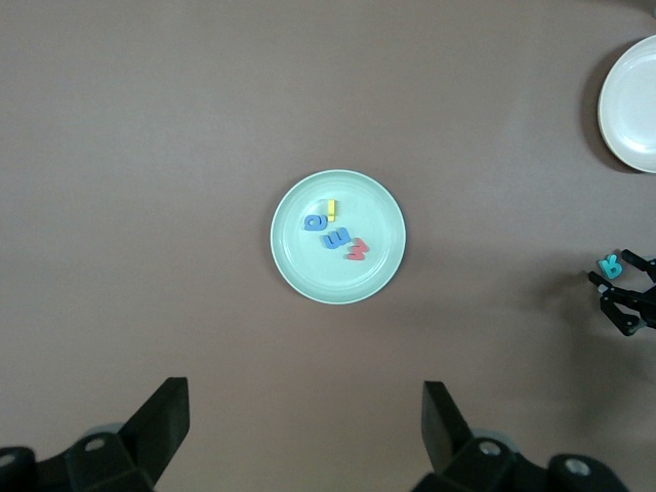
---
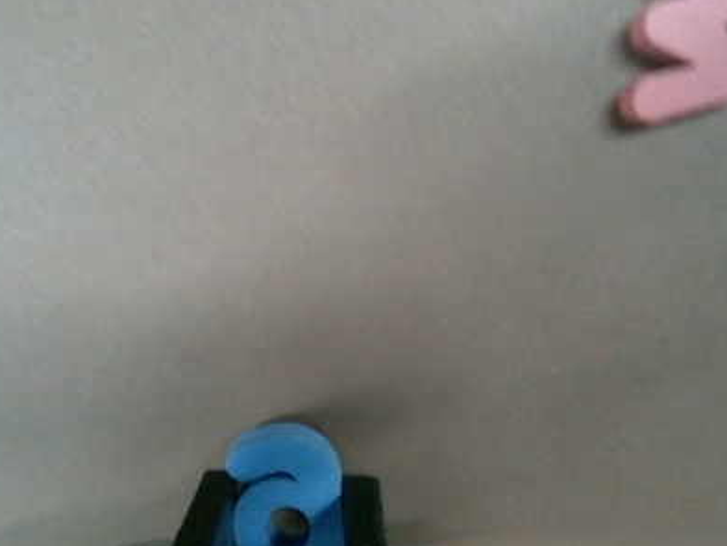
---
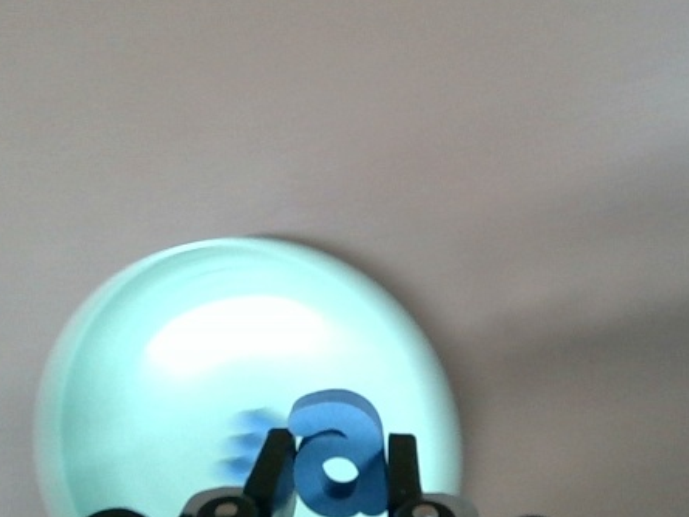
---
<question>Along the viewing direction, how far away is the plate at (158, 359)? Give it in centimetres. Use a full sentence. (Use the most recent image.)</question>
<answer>The plate at (158, 359) has a depth from the camera of 31.4 centimetres.</answer>
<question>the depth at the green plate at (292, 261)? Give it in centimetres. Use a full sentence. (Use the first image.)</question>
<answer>Relative to the camera, the green plate at (292, 261) sits at a depth of 60.6 centimetres.</answer>
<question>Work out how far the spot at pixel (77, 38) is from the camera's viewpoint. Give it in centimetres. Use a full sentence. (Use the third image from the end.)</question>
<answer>The spot at pixel (77, 38) sits 56.2 centimetres from the camera.</answer>
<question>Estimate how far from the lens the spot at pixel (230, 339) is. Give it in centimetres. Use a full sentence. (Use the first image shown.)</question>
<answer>The depth of the spot at pixel (230, 339) is 62.9 centimetres.</answer>
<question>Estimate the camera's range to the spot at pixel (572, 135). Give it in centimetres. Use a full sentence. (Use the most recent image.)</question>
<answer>The distance from the camera to the spot at pixel (572, 135) is 27.6 centimetres.</answer>
